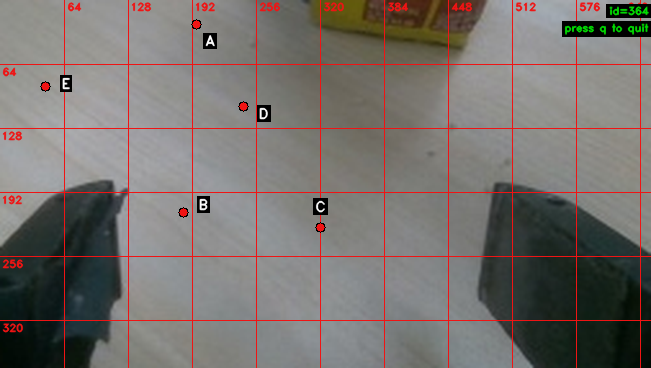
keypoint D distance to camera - 15.5 cm
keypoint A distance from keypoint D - 3.5 cm
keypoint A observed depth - 16.8 cm
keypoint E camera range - 15.2 cm
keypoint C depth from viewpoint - 14.0 cm
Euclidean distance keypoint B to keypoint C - 3.4 cm
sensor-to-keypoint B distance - 13.8 cm
